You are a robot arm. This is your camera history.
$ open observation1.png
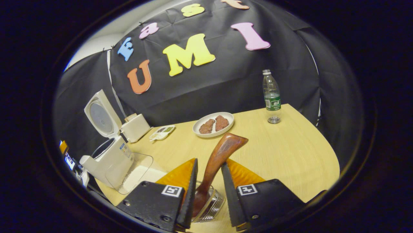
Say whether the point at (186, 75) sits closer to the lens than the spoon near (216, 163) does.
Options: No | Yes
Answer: No
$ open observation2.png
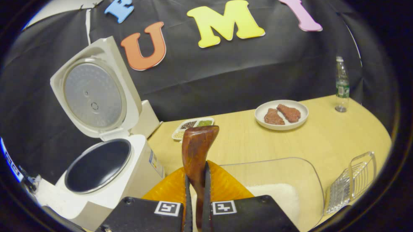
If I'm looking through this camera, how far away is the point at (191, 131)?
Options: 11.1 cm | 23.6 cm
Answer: 11.1 cm
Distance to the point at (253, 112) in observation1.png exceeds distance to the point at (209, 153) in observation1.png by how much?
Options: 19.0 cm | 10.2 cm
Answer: 19.0 cm
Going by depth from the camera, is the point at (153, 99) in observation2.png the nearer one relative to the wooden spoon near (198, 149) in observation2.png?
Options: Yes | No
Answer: No
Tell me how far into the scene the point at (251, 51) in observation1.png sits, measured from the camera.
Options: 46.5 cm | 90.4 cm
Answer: 46.5 cm
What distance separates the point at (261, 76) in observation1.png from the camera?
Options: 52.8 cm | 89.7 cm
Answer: 52.8 cm
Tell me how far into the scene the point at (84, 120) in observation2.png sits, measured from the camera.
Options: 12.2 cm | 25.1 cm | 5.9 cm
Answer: 25.1 cm
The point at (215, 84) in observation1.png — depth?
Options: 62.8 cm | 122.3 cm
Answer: 62.8 cm
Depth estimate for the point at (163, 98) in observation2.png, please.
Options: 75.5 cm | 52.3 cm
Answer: 75.5 cm
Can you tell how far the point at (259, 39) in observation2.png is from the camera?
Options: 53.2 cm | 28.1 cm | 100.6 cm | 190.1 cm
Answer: 53.2 cm
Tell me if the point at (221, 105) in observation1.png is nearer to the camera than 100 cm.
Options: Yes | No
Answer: Yes
